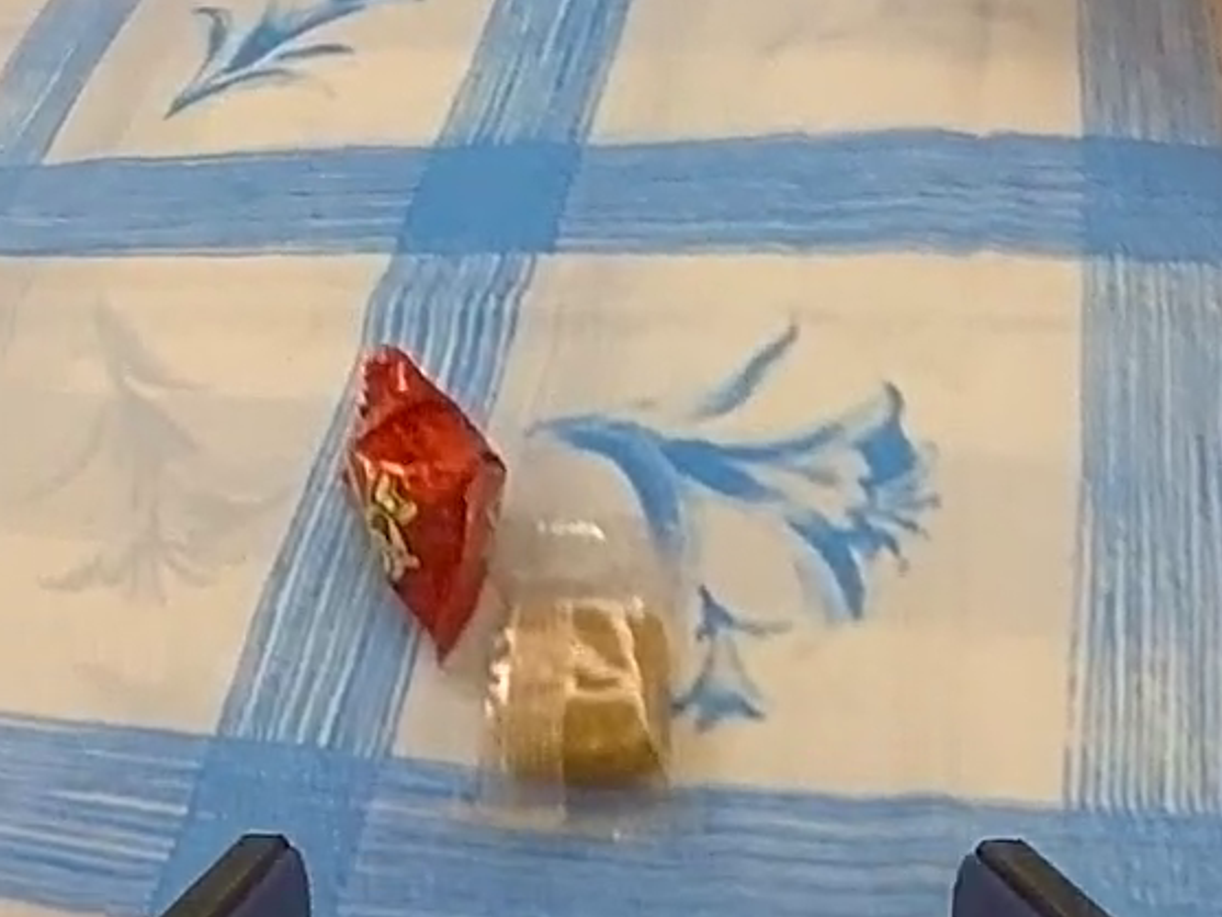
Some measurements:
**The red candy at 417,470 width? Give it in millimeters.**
20 millimeters

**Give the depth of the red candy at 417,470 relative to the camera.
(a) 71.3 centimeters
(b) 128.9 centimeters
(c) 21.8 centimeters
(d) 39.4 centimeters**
c

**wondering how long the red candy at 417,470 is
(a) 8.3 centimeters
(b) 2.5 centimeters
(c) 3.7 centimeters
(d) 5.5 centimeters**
c

